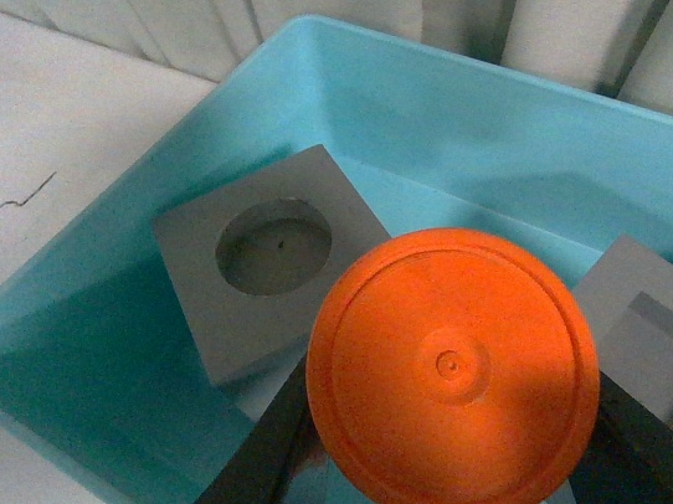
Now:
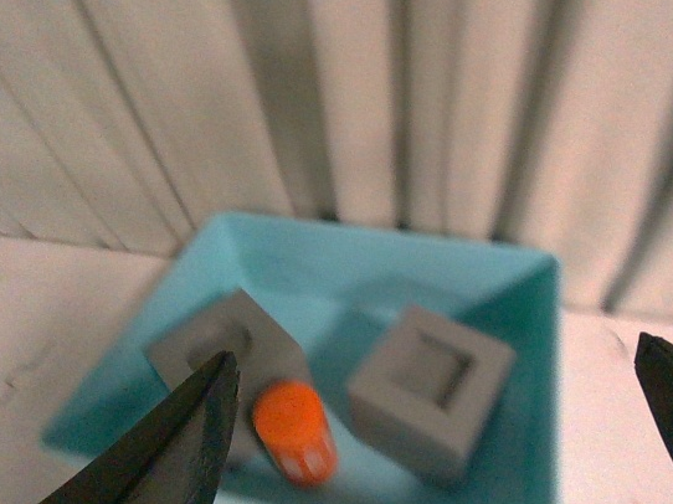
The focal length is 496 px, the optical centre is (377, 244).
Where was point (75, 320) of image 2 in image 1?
[87, 150]
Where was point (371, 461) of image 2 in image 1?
hidden
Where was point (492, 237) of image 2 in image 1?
out of view
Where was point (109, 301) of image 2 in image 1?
[136, 131]
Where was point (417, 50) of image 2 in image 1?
out of view
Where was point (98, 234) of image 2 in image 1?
[133, 34]
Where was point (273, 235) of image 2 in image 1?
[385, 68]
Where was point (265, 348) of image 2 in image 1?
[349, 258]
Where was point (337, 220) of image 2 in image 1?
[497, 61]
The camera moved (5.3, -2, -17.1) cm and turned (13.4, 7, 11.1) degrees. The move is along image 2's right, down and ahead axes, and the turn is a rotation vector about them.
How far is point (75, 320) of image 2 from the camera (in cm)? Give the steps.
Same point in image 1: (87, 150)
Lens distortion: small
With the camera's turn undone = (87, 150) rotated by (-13.4, -7, -11.1) degrees = (-2, 332)
Disparity in x = -2 - 75 = -77 px
Pixels from centre = -2 - 377 = -379 px
Depth = (focal length * move right - pixels from centre * move ahead) / disparity = (496 * 5.3 - (-379) * (-17.1)) / (-77) = (2628.8 - 6480.9) / (-77) = -3852.1 / (-77) = 50.0 cm
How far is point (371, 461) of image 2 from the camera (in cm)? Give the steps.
Same point in image 1: hidden, so can't triangulate
Depth by eye: about 38.1 cm
